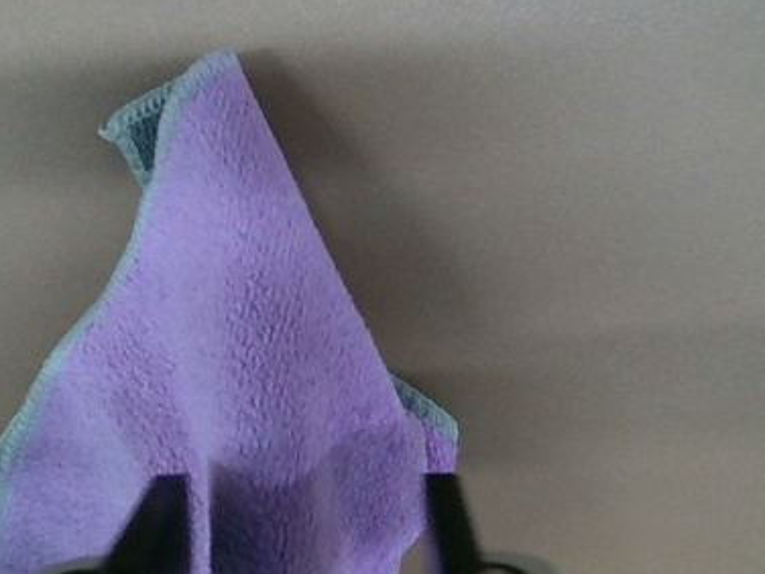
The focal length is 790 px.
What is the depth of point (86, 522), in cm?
22.1
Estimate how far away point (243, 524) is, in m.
0.165
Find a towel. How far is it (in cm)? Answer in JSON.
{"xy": [224, 367], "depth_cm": 16.7}
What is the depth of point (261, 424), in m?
0.165
